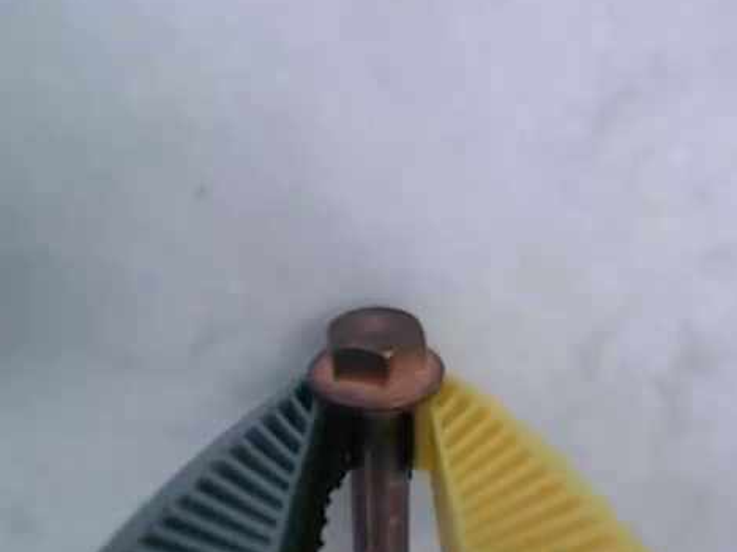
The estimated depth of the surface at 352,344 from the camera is 11.2 cm.
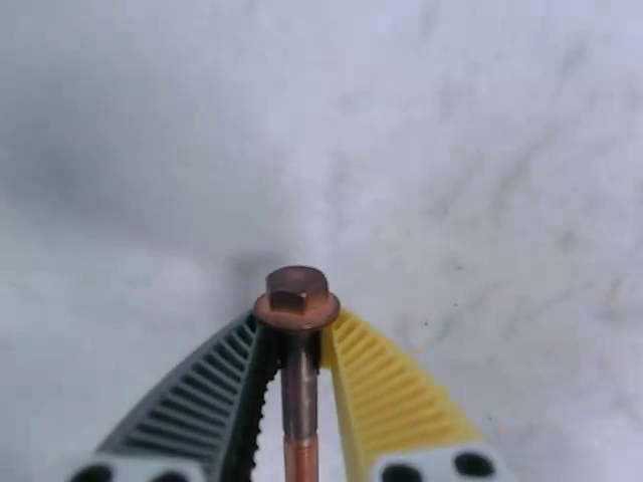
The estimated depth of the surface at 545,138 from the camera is 11.6 cm.
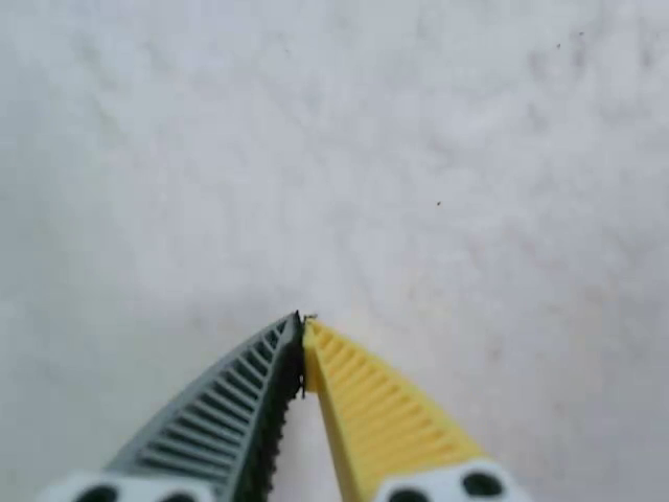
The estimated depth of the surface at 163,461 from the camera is 8.1 cm.
